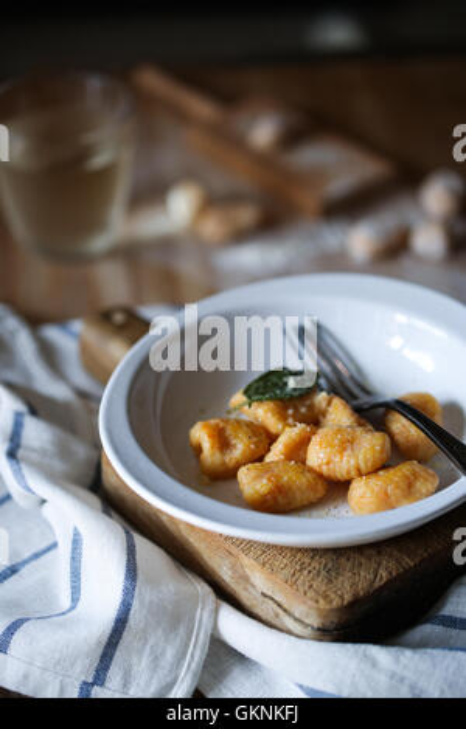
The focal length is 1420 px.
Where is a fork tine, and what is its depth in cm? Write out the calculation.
Pixel: (342, 363)
Edge pixels: (319, 324), (365, 396)
Span in pixels = sqrt((365 - 319)**2 + (396 - 324)**2) = 85 px
Physical span ~ 4.5 cm
Distance = focal length * physical span / span in pixels = 1420 * 4.5 / 85 = 75.2 cm
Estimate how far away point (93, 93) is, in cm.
99.6
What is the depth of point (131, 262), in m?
0.976
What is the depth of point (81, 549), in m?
0.679
